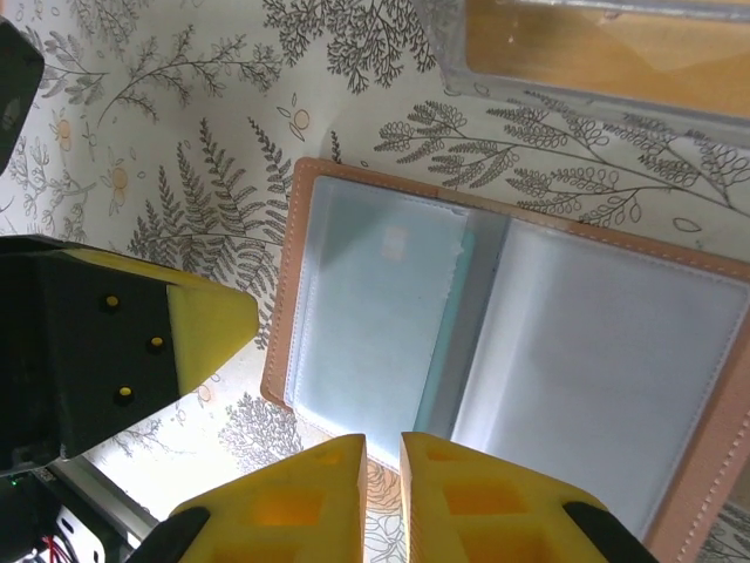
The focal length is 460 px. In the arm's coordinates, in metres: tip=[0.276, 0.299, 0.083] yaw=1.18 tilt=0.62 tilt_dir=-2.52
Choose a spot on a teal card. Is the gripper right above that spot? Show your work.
Teal card: pixel (393, 299)
Where the gripper would land: (480, 373)
Offset right in the image ≈ -0.029 m
Offset up in the image ≈ 0.021 m
Image right, in the arm's axes = (cos(yaw), sin(yaw)) = (cos(1.18), sin(1.18)) = (0.381, 0.925)
Image up, in the arm's axes = (-sin(yaw), cos(yaw)) = (-0.925, 0.381)
Move = offset right * image right + offset up * image up = -0.029 * (0.381, 0.925) + 0.021 * (-0.925, 0.381) = (-0.030, -0.019) m
Target = tip + move = (0.276, 0.299) + (-0.030, -0.019) = (0.246, 0.280) m
Distance to move = sqrt((-0.030)^2 + (-0.019)^2) = 0.036 m
Lined up (within 0.02 m)? 0.036 >= 0.02, so no
